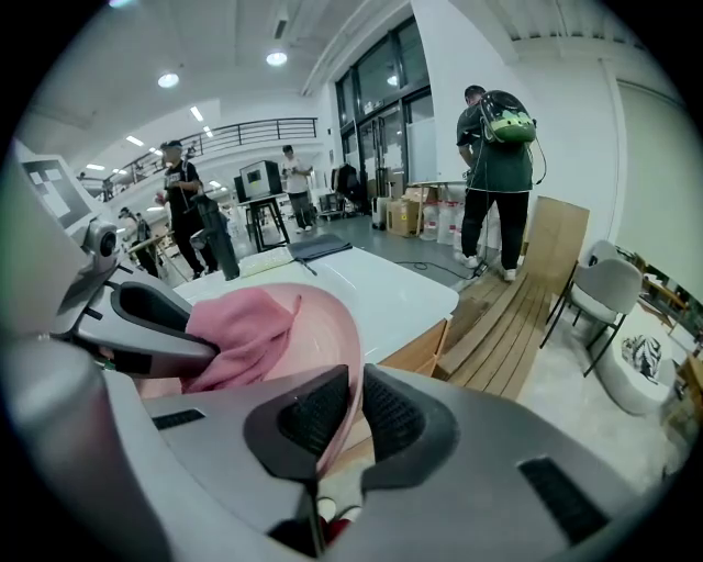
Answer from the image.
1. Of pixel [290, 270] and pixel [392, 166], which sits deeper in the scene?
Pixel [392, 166].
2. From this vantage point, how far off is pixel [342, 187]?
12.2 ft.
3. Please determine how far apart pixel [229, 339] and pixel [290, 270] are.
0.9 ft.
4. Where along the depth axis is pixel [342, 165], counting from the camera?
11.7 ft.
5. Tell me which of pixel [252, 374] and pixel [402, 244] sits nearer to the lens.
Pixel [252, 374].
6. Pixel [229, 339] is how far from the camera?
0.4 ft.
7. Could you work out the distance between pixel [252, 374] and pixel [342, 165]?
15.0 ft.
